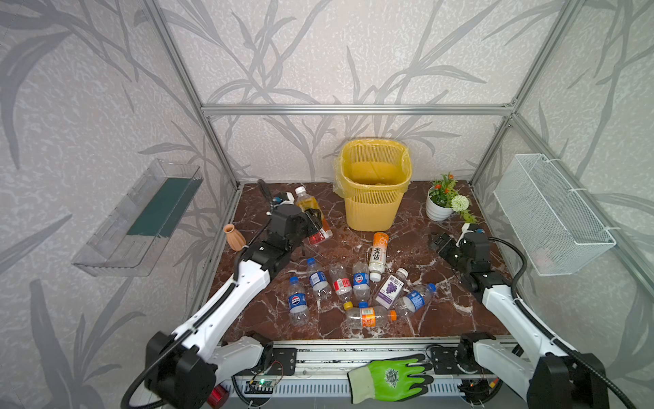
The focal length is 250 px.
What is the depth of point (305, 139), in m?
1.085
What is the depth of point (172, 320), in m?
0.828
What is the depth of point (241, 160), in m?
1.165
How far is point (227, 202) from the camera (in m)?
1.210
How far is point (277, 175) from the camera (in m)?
1.239
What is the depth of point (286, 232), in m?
0.579
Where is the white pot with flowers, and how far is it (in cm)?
(443, 199), 105.2 cm
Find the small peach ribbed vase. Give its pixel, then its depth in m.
(236, 241), 0.943 m
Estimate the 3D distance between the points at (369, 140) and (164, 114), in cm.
69.1
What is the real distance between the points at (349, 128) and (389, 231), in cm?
46.2
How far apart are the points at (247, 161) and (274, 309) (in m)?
0.679
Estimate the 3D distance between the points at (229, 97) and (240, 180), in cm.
42.2
